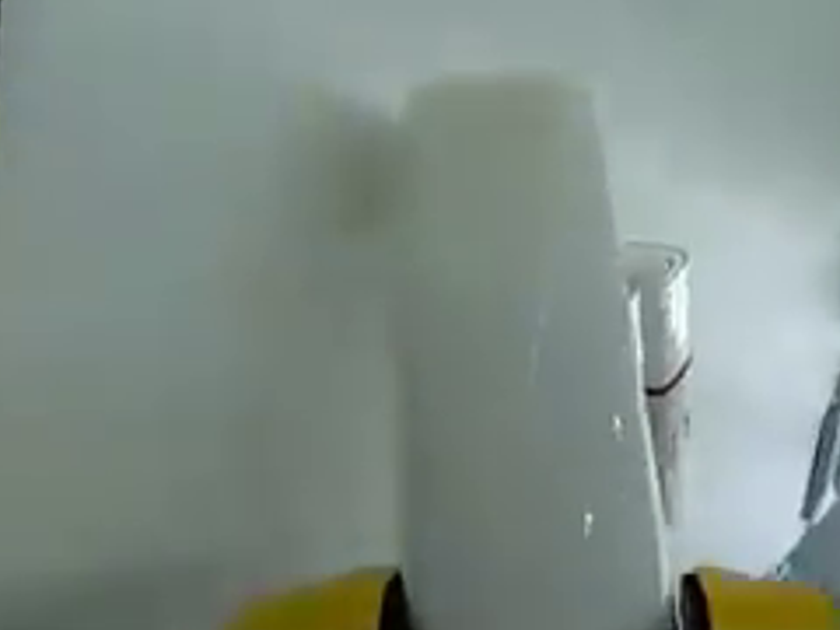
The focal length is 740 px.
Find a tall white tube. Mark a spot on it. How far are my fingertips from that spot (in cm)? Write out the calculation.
Where the fingertips would meet: at (515, 522), depth ≈ 12.4 cm
Tall white tube: at (533, 512), depth ≈ 9.9 cm
Forward = object depth − fingertip depth = 9.9 − 12.4 = -2.5 cm
Right of the fingertips ≈ 0.3 cm
Down from the fingertips ≈ -1.2 cm
Distance = √(forward² + right² + down²) = √((-2.5)² + 0.3² + (-1.2)²) = 2.8 cm
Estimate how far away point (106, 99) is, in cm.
10.0
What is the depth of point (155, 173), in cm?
11.0
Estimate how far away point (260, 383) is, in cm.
13.6
